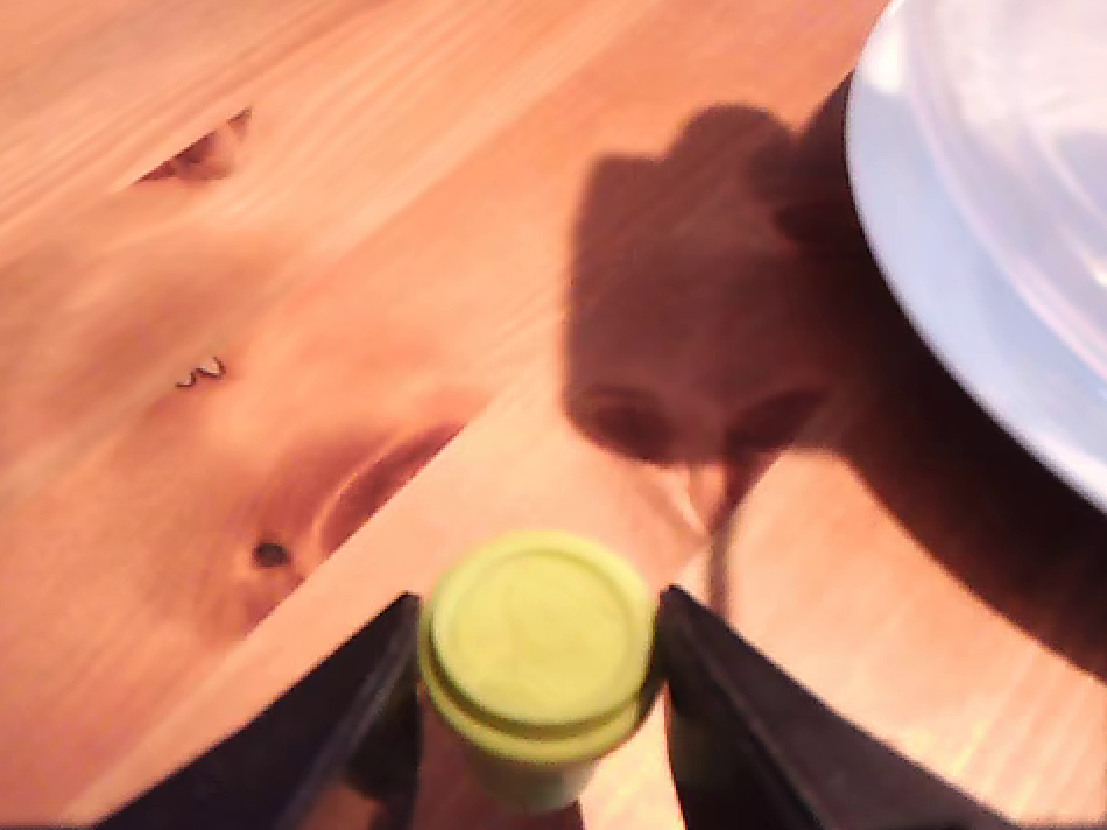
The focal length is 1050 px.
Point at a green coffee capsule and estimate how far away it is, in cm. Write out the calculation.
Location: (534, 663)
Edge pixels: (474, 551), (612, 749)
Apparent size = sqrt((612 - 474)**2 + (749 - 551)**2) = 241 px
True size ~ 2.8 cm
Distance = focal length * true size / apparent size = 1050 * 2.8 / 241 = 12.2 cm
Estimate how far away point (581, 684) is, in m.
0.119
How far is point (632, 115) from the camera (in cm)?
24.5
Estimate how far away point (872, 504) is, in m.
0.191
